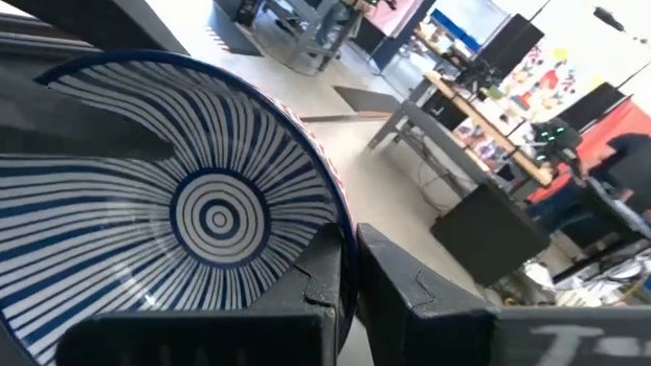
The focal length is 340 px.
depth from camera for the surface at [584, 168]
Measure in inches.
117.6 inches.
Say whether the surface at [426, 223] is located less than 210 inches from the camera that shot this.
Yes.
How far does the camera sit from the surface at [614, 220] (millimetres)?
2732 millimetres.
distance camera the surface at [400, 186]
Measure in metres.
3.054 metres.
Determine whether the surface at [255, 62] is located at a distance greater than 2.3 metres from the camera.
Yes.
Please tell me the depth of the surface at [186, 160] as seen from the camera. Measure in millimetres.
137 millimetres.
